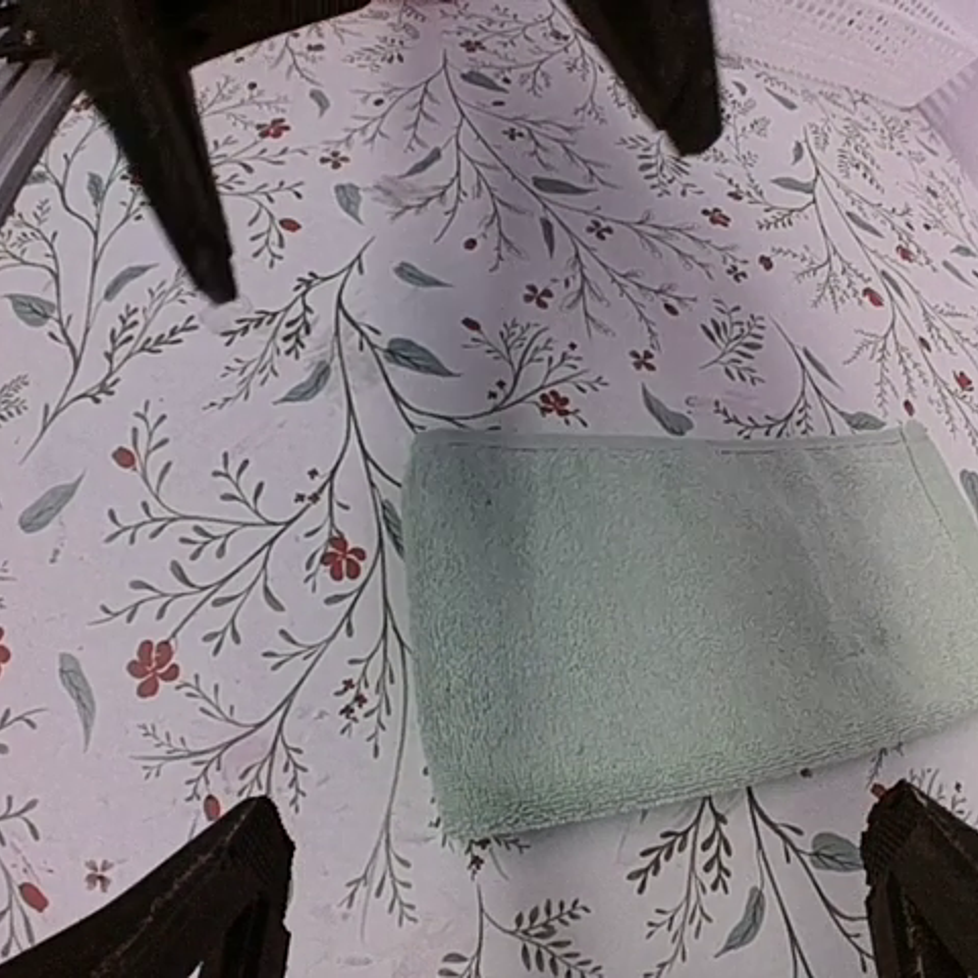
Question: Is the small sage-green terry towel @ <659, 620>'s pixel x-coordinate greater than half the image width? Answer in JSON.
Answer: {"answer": "yes"}

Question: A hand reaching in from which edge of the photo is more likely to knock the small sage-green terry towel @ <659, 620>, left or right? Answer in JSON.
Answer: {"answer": "right"}

